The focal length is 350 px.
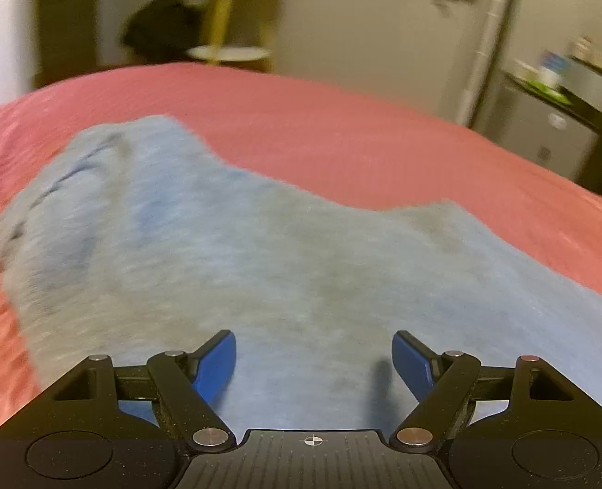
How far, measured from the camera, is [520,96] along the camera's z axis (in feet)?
3.521

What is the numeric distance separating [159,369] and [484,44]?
1582 mm

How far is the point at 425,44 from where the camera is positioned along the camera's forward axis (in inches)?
57.01

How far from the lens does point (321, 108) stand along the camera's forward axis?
46.2 cm

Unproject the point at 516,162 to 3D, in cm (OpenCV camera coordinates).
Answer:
(33.6, -13.4, 46.1)

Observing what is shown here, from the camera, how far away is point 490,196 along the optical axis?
1.169ft

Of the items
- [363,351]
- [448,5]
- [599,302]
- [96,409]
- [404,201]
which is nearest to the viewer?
[96,409]

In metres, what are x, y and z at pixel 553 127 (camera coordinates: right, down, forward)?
(1.014, -0.491, 1.079)

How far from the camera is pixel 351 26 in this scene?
149.3cm

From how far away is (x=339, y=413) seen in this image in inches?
5.25

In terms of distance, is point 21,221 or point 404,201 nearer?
point 21,221

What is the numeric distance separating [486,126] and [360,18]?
2.655ft

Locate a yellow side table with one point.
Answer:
[227,48]

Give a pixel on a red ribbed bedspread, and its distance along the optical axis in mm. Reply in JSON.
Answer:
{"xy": [357, 133], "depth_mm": 416}

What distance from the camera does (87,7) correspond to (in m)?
1.573

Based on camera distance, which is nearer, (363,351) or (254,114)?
(363,351)

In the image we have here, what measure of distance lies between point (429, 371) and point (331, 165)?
0.277 metres

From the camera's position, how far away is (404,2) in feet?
4.404

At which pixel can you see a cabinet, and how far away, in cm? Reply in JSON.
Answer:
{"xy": [552, 133], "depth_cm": 109.5}

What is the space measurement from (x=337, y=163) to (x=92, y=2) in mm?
2392
